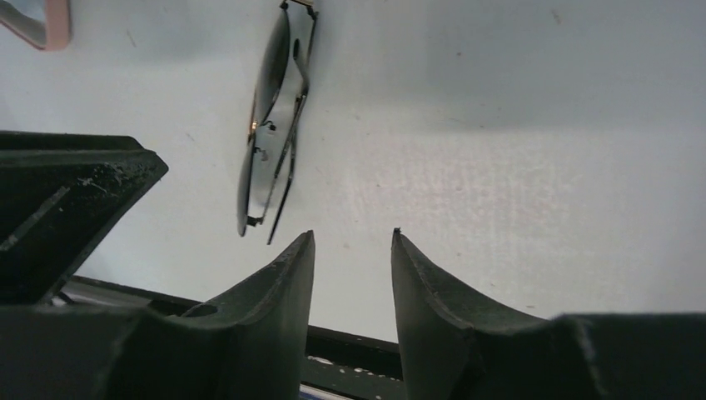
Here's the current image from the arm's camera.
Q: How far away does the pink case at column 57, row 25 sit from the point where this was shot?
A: Maybe 24 centimetres.
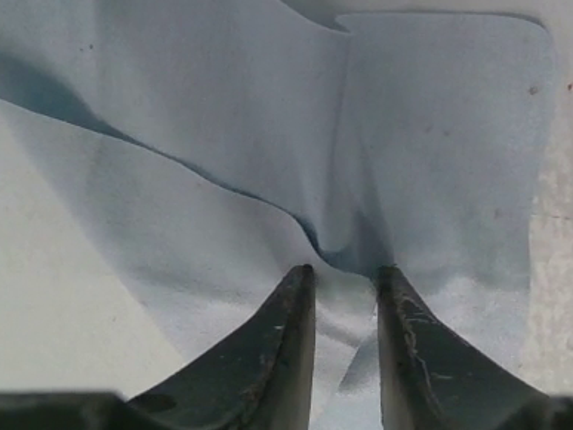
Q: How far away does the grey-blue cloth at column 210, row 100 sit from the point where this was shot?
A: Maybe 13 centimetres.
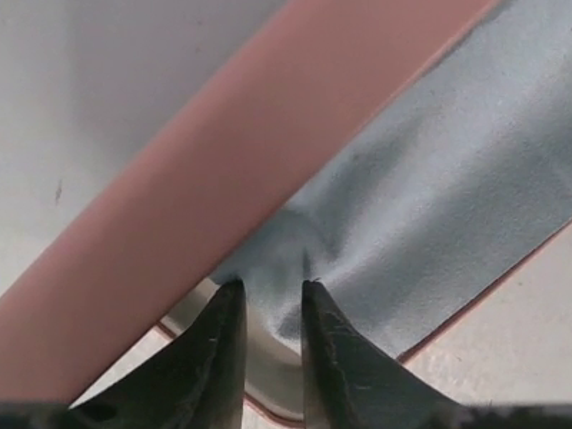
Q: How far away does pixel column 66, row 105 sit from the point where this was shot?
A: Maybe 14 centimetres.
